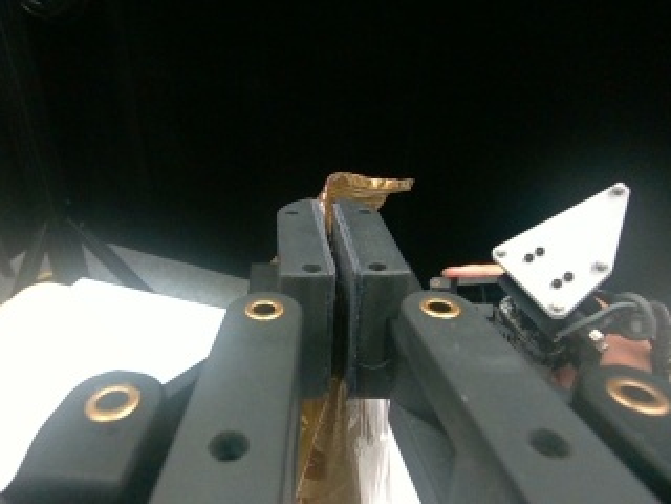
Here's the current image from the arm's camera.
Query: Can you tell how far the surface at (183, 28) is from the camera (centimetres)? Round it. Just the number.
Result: 106
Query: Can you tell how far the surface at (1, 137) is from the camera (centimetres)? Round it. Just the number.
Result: 111
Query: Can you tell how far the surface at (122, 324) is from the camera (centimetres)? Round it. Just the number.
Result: 48
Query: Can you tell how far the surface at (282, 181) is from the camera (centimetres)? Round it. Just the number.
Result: 116
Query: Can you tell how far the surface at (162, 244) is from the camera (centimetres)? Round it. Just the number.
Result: 138
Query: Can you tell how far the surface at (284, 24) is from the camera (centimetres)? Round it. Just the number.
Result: 100
